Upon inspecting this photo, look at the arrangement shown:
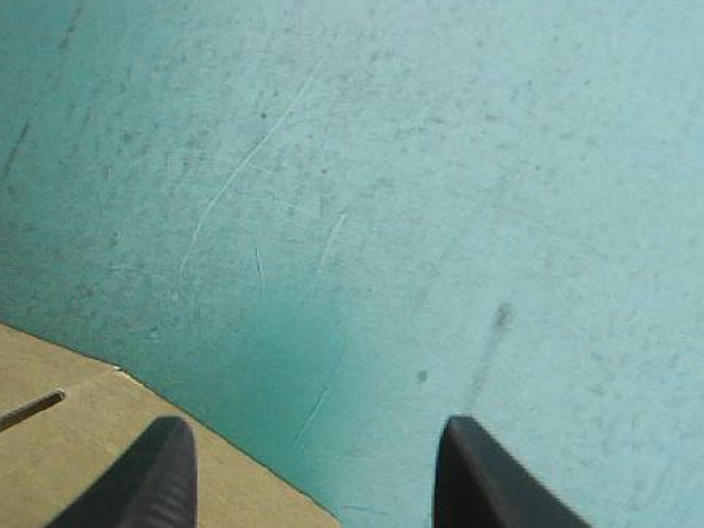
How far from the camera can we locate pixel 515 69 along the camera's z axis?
0.302m

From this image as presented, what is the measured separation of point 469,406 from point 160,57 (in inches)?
6.94

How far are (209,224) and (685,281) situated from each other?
18.3 centimetres

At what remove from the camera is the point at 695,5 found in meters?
0.310

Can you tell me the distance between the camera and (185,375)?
287 millimetres

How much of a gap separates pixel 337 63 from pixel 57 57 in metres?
0.105

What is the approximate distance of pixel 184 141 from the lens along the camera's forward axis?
0.289m

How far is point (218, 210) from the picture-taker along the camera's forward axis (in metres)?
0.290

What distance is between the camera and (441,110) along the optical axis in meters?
0.299

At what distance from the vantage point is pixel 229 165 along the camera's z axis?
0.291 metres

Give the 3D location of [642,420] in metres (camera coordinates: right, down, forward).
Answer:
(0.110, 0.060, 0.304)

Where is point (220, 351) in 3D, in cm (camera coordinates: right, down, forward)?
(-5.0, 3.3, 28.9)

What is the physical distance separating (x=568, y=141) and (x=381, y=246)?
0.082m

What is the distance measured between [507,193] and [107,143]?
0.153 m

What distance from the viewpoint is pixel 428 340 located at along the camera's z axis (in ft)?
0.973

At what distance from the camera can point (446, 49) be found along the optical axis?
0.300m

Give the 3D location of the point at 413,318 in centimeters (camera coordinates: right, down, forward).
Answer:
(2.3, 2.1, 29.6)

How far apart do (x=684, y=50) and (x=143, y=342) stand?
23.4 centimetres
